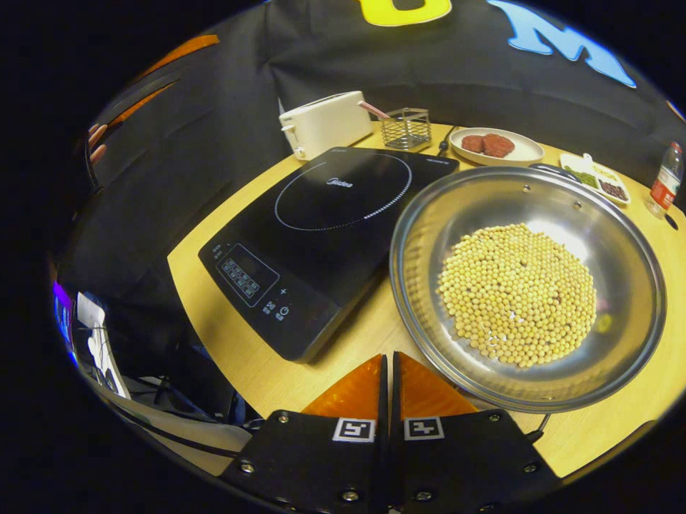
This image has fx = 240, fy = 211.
How much further away from here is the white toaster near (x=324, y=123) than the black induction cooktop near (x=317, y=228)? Reply in plain English. -> 184 millimeters, approximately.
How much further away from here is the spot at pixel (x=234, y=228) than the spot at pixel (x=217, y=318)? Reply in plain English. -> 41 millimeters, approximately.
How much further away from here is the spot at pixel (x=555, y=158) than the spot at pixel (x=276, y=330)? Reply in plain English. -> 119 millimeters, approximately.
In this image, is the spot at pixel (x=286, y=324) over 80 millimeters away from the camera? -> yes
